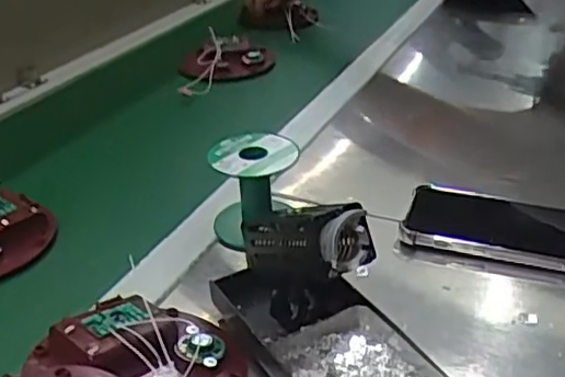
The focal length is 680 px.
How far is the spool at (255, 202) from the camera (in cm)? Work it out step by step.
Opposite edges: (243, 134), (243, 251)
True size ≈ 9.3 cm
Apparent size = 251 - 134 = 117 px
Distance = focal length * true size / apparent size = 680 * 9.3 / 117 = 54.1 cm
